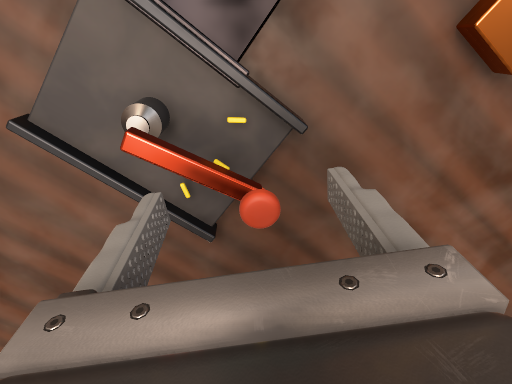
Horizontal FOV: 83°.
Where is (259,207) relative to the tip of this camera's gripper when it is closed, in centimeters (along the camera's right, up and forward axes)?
(0.7, -0.7, -0.1)

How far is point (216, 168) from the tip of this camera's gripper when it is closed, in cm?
2.5

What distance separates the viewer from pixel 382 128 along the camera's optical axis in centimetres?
23.2

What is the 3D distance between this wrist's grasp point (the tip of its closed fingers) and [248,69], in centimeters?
10.0

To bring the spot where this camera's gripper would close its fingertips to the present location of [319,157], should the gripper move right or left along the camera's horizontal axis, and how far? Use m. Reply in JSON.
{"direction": "right", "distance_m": 0.058}

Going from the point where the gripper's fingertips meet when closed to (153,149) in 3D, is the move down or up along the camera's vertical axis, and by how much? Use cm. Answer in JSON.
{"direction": "up", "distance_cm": 2.6}

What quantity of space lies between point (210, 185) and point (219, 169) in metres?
0.01

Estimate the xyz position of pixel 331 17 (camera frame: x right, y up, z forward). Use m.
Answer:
(0.051, 0.118, 0.195)

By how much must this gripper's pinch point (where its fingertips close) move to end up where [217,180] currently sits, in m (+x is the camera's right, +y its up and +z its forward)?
(-0.018, 0.009, 0.008)

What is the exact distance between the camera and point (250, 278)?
74 mm

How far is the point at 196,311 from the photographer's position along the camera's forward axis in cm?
6.7

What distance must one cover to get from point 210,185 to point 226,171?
0.042 feet

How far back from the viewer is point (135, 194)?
8.95 inches

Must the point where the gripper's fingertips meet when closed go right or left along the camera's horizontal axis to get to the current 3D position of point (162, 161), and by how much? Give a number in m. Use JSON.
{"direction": "left", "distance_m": 0.048}

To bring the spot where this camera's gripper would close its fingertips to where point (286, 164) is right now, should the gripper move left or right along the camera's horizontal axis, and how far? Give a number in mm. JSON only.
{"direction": "right", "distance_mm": 31}

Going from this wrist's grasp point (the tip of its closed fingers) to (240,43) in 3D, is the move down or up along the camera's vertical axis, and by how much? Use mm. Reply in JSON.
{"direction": "up", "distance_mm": 102}

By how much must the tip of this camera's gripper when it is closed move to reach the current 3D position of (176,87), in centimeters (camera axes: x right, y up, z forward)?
(-5.0, 7.5, 4.0)

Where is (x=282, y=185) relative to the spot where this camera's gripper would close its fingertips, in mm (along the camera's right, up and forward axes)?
(28, 8, 89)

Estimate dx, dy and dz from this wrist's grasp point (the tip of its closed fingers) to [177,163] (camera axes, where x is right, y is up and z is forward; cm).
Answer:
(-4.0, 1.8, 0.2)

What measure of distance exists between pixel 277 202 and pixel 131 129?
3.57 inches
